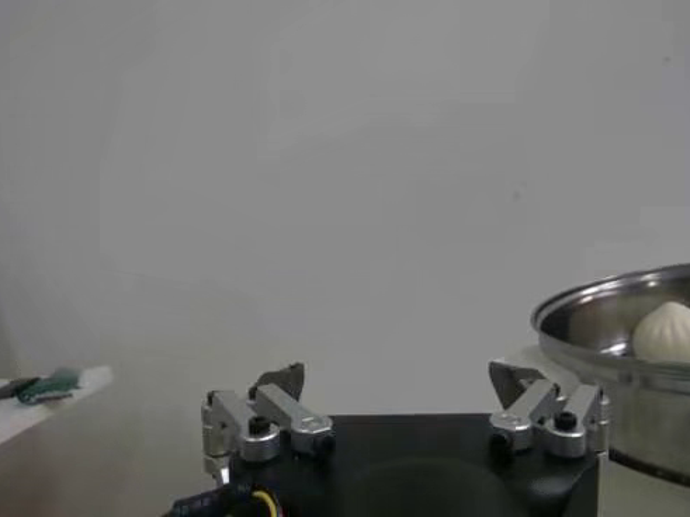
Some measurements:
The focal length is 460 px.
(1) Depth to the point at <226, 311>, please. [m] Use a full sentence.
Solution: The point at <226, 311> sits 0.697 m from the camera.
(2) For the point at <682, 204> and the point at <77, 413>, which is farther from the camera? Use a full sentence.
Solution: Seen from the camera, of the point at <682, 204> and the point at <77, 413> the further one is the point at <77, 413>.
(3) Based on this photo, what's the distance between the point at <682, 204> and the point at <226, 311> (m)? Use a full sentence.
Solution: Between the point at <682, 204> and the point at <226, 311>, the distance is 0.660 m.
(4) Using depth, how far is the point at <557, 145> from the point at <562, 120> (m)? Use a full sentence.
Solution: The actual distance between the point at <557, 145> and the point at <562, 120> is close to 0.034 m.
(5) Find the depth of the point at <557, 145>. [m] Use a full sentence.
Solution: In camera coordinates, the point at <557, 145> has a depth of 0.612 m.
